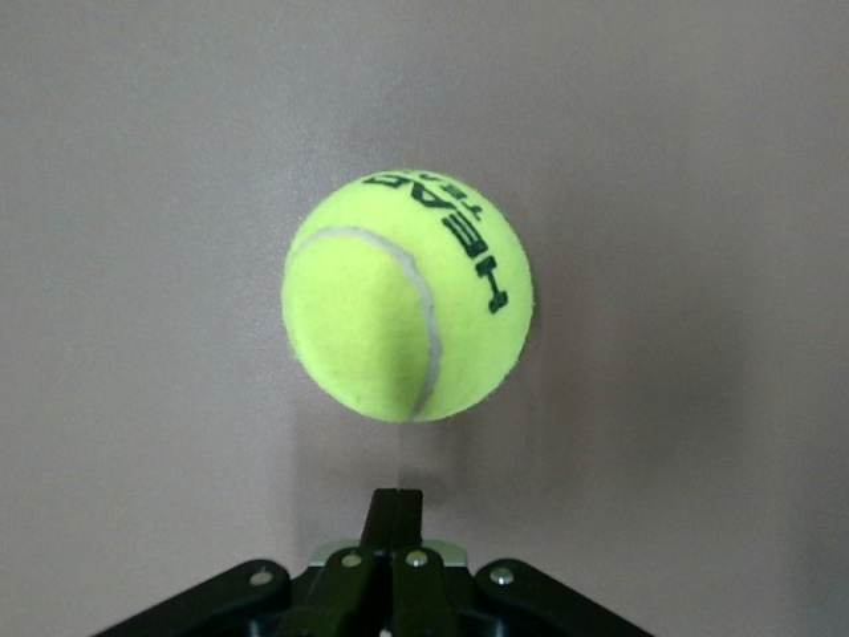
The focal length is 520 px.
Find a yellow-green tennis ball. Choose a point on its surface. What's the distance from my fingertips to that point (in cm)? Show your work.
Where the fingertips would meet: at (396, 518), depth ≈ 16.4 cm
Yellow-green tennis ball: at (407, 291), depth ≈ 11.4 cm
Ahead = object depth − fingertip depth = 11.4 − 16.4 = -5.0 cm
Right of the fingertips ≈ 0.6 cm
Down from the fingertips ≈ -7.0 cm
Straight-line distance = √(ahead² + right² + down²) = √((-5.0)² + 0.6² + (-7.0)²) = 8.6 cm
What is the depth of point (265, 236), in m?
0.167
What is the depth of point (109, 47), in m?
0.163
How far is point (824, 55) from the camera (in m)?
0.157
